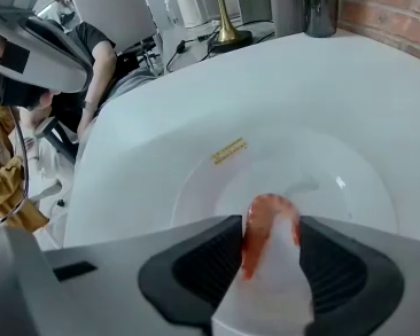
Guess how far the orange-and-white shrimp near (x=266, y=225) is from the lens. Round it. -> 12 cm
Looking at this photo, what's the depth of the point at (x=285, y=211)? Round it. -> 12 cm
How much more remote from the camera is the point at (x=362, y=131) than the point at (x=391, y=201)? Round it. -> 4 cm
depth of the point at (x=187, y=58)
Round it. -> 43 cm
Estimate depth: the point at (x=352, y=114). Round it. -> 13 cm
